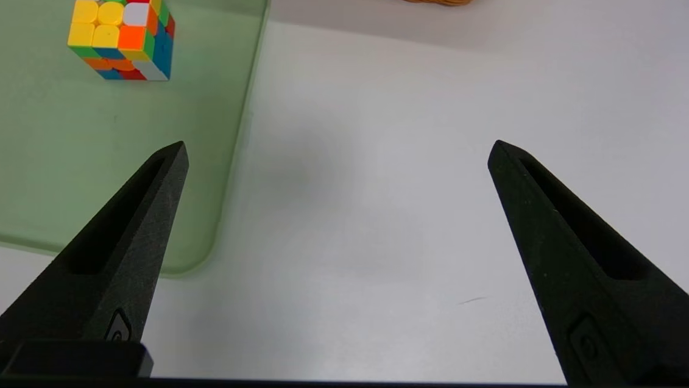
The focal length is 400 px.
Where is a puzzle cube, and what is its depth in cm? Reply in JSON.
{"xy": [122, 27], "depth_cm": 28.2}
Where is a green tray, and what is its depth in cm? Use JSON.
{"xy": [35, 133], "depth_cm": 32.4}
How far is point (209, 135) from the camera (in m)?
0.33
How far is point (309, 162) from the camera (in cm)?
32.1
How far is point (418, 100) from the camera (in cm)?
33.3
